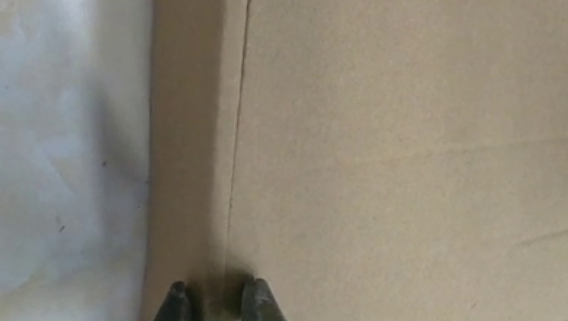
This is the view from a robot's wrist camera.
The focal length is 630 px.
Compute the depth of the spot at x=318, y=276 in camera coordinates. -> That's 16.2 cm.
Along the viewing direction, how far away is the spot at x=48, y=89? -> I'd estimate 13.3 cm.
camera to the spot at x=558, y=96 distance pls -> I'd say 19.6 cm.
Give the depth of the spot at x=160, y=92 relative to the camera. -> It's 14.4 cm away.
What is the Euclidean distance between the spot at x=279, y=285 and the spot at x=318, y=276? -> 1.2 cm
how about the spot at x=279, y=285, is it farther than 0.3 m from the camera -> No.
